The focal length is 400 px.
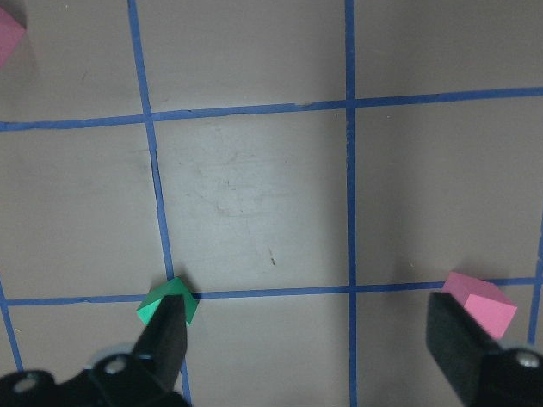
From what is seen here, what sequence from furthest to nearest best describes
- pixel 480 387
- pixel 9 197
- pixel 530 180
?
pixel 9 197, pixel 530 180, pixel 480 387

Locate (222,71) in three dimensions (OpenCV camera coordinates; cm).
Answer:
(-5.6, -15.1, 46.2)

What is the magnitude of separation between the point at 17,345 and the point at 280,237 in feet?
1.35

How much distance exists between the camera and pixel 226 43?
454mm

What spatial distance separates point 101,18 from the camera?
0.45 m

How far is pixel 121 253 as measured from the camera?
0.53 metres

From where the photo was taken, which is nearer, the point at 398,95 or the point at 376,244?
the point at 398,95

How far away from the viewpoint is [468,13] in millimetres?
432

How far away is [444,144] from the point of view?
472 mm

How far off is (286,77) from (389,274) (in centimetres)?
27.9

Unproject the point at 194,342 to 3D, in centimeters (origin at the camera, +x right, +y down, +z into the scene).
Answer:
(-10.8, 19.3, 56.2)

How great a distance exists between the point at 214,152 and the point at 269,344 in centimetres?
27.4

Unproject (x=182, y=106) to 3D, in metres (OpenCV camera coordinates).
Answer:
(-0.105, -0.114, 0.475)

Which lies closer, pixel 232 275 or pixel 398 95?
pixel 398 95

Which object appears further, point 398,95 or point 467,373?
point 398,95

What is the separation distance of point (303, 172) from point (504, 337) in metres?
0.35

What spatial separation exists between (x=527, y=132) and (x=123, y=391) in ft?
1.69

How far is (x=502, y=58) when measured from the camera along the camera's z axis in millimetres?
443

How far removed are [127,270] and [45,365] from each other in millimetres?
205

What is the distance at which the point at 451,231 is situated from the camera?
19.69 inches

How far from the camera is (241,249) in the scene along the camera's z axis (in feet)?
1.71

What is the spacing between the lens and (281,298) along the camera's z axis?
0.54 metres

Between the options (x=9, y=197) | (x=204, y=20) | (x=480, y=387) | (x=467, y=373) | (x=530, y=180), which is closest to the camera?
(x=480, y=387)
